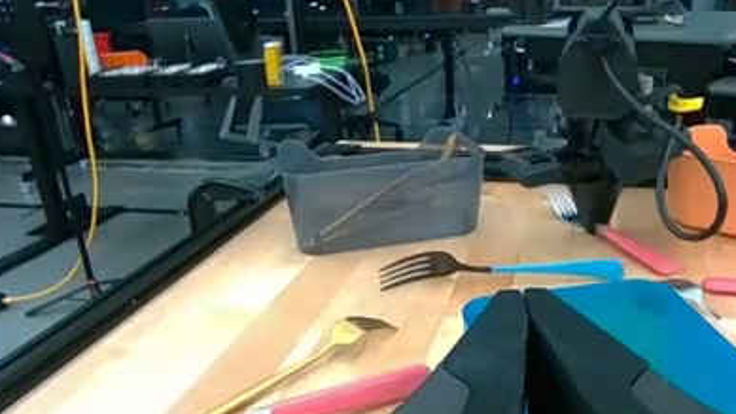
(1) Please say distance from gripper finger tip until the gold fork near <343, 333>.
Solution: 33.1 cm.
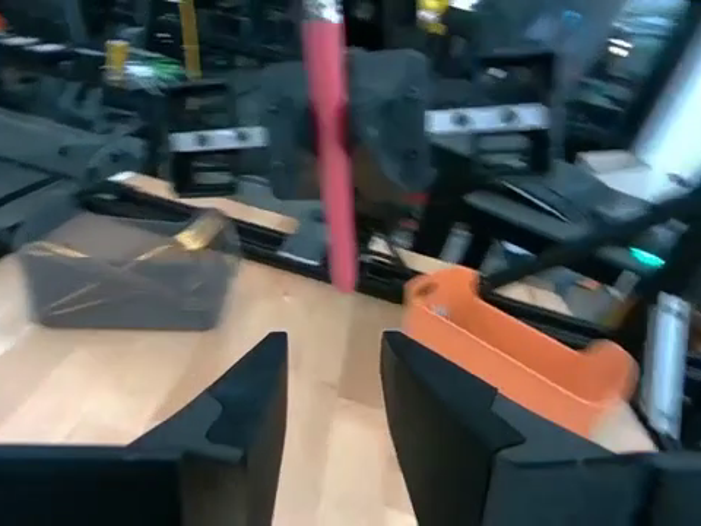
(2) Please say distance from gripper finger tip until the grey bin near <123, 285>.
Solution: 36.0 cm.
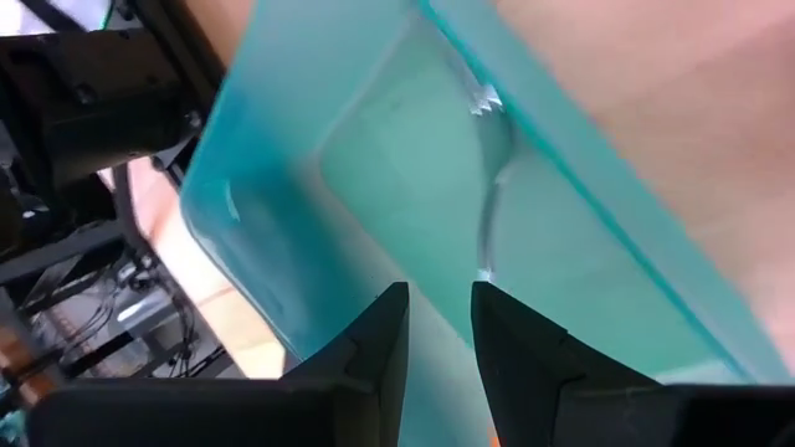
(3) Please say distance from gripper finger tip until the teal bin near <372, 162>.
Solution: 8.9 cm.
